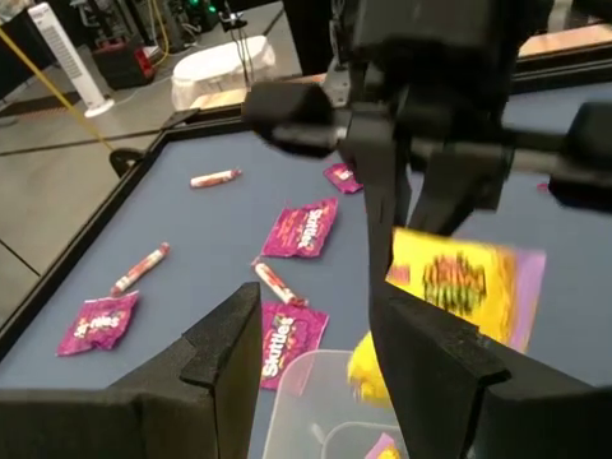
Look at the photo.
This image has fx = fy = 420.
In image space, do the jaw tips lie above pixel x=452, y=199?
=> No
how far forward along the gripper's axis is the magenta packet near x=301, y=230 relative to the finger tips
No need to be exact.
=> Roughly 34cm
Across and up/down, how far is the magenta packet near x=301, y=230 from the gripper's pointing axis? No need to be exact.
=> 2cm to the right, 10cm down
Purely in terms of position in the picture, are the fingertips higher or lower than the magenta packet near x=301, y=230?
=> Lower
